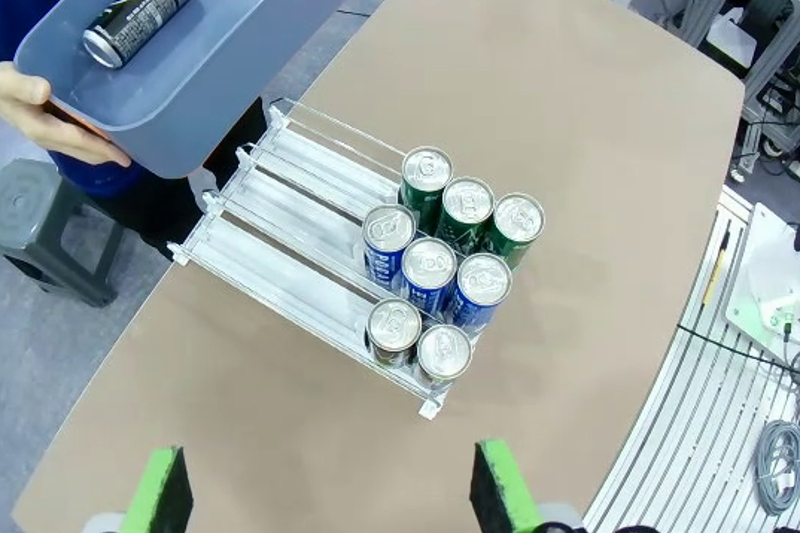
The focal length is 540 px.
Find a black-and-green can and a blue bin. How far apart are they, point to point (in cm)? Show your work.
Black-and-green can: pixel (426, 164), depth ~ 52.6 cm
Blue bin: pixel (185, 110), depth ~ 37.5 cm
Offset in the image plane ~ 20.5 cm
Depth offset = 52.6 - 37.5 = 15.1 cm
Straight-line distance = sqrt(offset in the image plane**2 + depth offset**2) = sqrt(20.5**2 + 15.1**2) = 25.5 cm
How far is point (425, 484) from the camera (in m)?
0.57
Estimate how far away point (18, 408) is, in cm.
155.0
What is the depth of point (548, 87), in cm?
69.9
